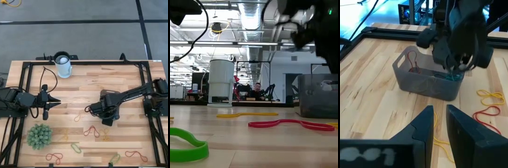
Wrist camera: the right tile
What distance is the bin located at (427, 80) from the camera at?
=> 394 millimeters
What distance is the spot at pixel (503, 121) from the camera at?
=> 377 millimeters
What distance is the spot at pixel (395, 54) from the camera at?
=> 619 millimeters
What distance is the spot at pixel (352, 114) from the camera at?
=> 396 millimeters
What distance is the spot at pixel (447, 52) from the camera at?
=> 312 millimeters
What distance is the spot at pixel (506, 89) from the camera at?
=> 464 millimeters
